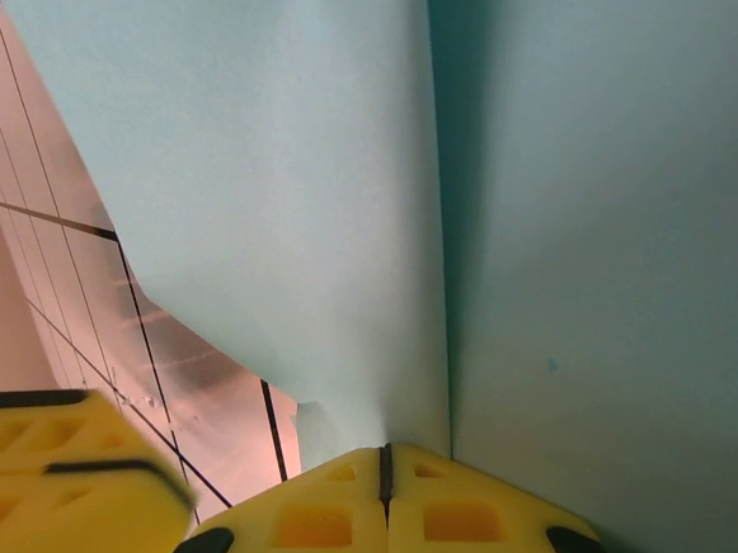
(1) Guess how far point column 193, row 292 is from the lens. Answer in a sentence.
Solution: Point column 193, row 292 lies at roughly 14.3cm from the camera.
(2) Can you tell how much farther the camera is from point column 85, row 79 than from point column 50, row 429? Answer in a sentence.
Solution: Point column 85, row 79 is more remote from the camera than point column 50, row 429 by 2.8cm.
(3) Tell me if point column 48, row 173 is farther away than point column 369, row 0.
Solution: Yes
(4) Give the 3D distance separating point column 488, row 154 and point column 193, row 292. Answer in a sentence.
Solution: From point column 488, row 154 to point column 193, row 292 it is 10.6cm.
